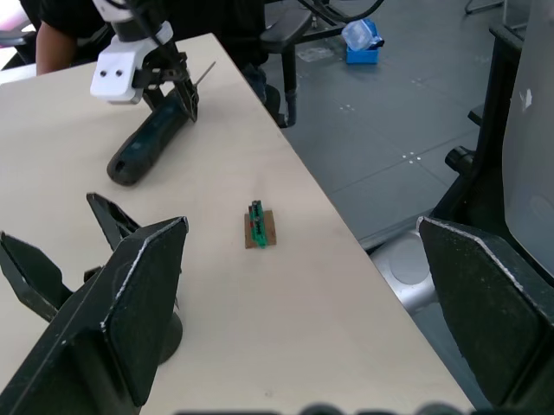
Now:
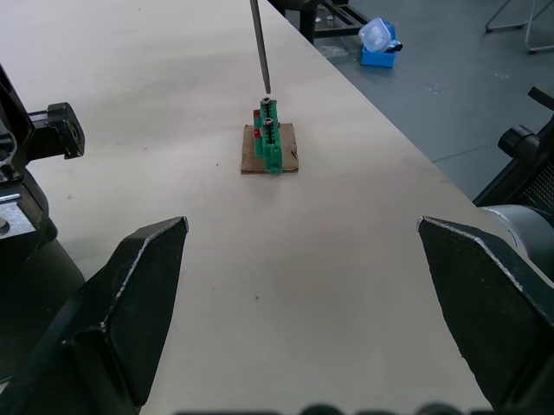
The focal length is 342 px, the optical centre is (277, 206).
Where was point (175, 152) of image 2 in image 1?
[207, 237]
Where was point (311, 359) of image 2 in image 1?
[282, 344]
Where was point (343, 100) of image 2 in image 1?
[302, 187]
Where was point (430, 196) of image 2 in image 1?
[344, 255]
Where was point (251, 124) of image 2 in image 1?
[248, 214]
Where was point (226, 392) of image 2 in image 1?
[248, 360]
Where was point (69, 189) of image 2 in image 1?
hidden
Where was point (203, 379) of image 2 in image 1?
[239, 356]
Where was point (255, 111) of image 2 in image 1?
[249, 207]
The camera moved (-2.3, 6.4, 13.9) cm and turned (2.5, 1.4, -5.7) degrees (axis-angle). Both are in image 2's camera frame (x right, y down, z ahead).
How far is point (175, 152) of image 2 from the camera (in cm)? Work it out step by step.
In image 1: (207, 237)
Lens distortion: small
With the camera's turn undone = (207, 237) rotated by (-2.5, -1.4, 5.7) degrees = (194, 245)
Parallax in y = 245 - 152 = 93 px
Pixels from centre = 245 - 206 = 39 px
Depth = (focal length * move down - pixels from centre * move ahead) / parallax = (342 * 6.4 - 39 * 13.9) / 93 = (2188.8 - 542.1) / 93 = 1646.7 / 93 = 17.7 cm
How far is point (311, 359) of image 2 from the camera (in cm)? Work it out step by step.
In image 1: (282, 344)
Lens distortion: small
With the camera's turn undone = (282, 344) rotated by (-2.5, -1.4, 5.7) degrees = (259, 361)
Parallax in x = 259 - 311 = -52 px
Pixels from centre = 259 - 277 = -18 px
Depth = (focal length * move right - pixels from centre * move ahead) / parallax = (342 * (-2.3) - (-18) * 13.9) / (-52) = (-786.6 - (-250.2)) / (-52) = -536.4 / (-52) = 10.3 cm
